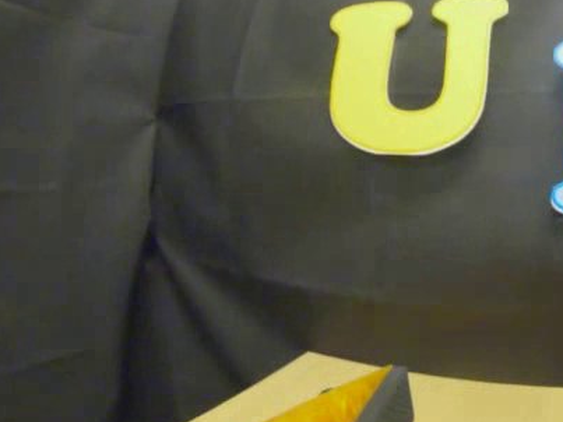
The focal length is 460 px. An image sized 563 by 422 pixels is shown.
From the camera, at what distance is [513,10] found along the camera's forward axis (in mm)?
661

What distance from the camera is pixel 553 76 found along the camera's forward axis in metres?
0.610

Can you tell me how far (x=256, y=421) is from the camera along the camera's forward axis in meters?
0.655

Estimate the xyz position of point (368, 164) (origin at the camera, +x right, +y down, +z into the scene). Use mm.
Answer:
(159, -98, 811)

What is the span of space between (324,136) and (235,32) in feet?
1.397

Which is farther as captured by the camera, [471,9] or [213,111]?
[213,111]

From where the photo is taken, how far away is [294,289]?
0.929 meters

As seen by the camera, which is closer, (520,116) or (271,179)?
(520,116)

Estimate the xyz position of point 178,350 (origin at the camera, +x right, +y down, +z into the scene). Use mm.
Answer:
(-319, 411, 1161)

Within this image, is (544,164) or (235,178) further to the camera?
(235,178)

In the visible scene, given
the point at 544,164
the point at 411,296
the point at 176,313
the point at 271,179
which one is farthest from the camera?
the point at 176,313

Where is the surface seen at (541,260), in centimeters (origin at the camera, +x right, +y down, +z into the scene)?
(41.3, 10.1, 63.3)

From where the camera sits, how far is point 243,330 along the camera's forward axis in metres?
1.032

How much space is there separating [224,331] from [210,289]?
0.116 m

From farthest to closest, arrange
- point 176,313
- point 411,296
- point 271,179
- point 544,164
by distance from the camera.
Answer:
point 176,313 > point 271,179 > point 411,296 > point 544,164

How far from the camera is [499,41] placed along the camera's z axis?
0.672 metres

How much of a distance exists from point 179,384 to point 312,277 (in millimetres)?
612

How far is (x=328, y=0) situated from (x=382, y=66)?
0.832 feet

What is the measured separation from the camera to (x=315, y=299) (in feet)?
2.954

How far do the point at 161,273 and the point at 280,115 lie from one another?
1.882 feet

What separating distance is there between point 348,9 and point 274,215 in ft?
1.654

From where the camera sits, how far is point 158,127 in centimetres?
118.0

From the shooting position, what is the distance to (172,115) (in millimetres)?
1146
